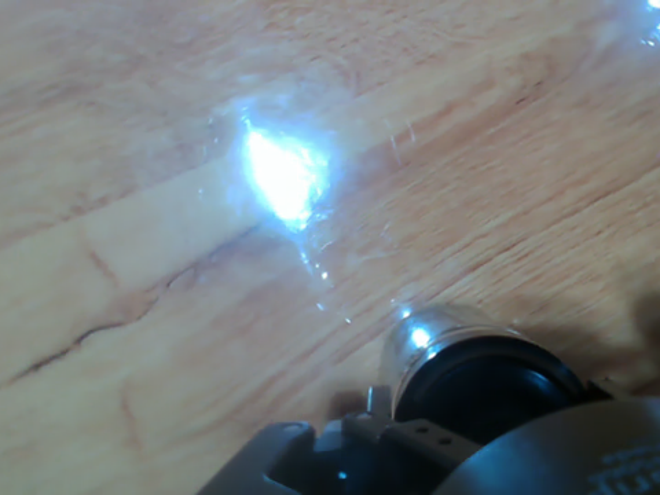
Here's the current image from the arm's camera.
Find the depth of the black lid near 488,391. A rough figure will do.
About 7 inches

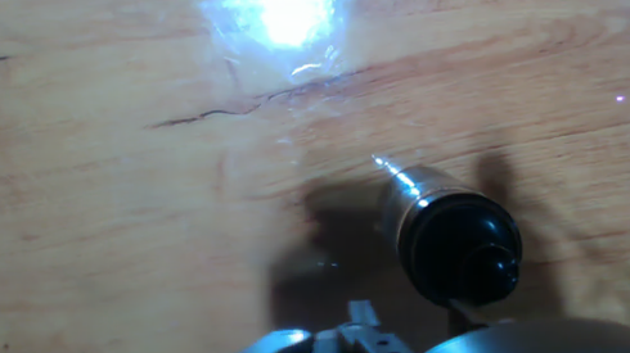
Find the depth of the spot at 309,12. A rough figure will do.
About 16 inches

